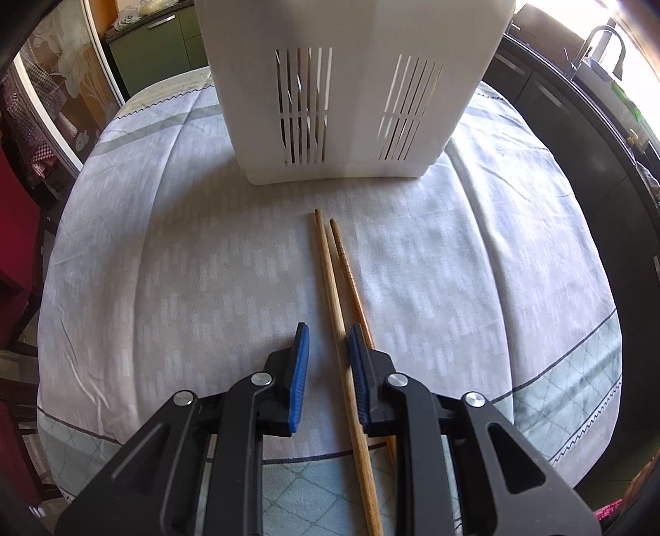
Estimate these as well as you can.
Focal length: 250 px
Along the camera's viewing axis, pixel (466, 87) is 9.2 cm out.
The depth at the darker chopstick seen at (350, 280) is 13.7 cm.
Of the paler chopstick seen at (330, 280) and the white holder seen at (350, 90), the more distant from the viewpoint is the paler chopstick.
Pixel (321, 76) lies at roughly 8.9 cm from the camera.
The depth at pixel (406, 302) is 13.9 cm.
